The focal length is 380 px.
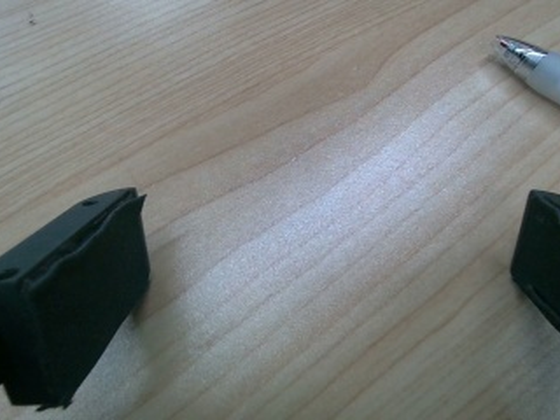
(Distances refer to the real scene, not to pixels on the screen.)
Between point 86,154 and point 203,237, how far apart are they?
44mm

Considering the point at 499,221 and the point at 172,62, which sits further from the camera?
the point at 172,62

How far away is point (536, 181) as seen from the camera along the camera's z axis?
0.337ft

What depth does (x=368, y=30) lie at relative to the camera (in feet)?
0.417

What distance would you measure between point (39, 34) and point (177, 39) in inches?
1.85

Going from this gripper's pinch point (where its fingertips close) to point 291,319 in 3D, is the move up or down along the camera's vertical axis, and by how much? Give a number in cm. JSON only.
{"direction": "down", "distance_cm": 2.5}

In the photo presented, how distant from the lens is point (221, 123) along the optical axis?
115mm

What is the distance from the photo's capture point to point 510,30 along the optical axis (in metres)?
0.125

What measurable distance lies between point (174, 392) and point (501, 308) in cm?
8.1

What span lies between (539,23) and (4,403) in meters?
0.185

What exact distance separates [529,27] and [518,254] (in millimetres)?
89

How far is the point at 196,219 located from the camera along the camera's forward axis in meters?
0.104

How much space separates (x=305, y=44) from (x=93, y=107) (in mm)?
70

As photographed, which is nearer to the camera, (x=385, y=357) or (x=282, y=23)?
(x=385, y=357)

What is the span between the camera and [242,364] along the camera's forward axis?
9.0 cm

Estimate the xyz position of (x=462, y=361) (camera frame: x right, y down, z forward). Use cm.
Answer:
(4.3, 3.6, 8.7)

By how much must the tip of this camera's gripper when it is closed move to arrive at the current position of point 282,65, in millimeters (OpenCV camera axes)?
(-17, -49, 12)

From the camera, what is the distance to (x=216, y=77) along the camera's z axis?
12.2 centimetres

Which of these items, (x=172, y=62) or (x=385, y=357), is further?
(x=172, y=62)

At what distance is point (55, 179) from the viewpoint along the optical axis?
111mm

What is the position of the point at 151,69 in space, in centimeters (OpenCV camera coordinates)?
(-4.1, -4.5, 12.5)

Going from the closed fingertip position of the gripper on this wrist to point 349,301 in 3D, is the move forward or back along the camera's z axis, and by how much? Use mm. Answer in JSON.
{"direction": "back", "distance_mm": 17}

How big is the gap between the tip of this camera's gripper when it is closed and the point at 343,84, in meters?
0.042

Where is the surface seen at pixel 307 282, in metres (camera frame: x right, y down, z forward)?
(0.007, 0.018, 0.096)

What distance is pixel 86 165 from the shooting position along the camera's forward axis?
0.369 feet
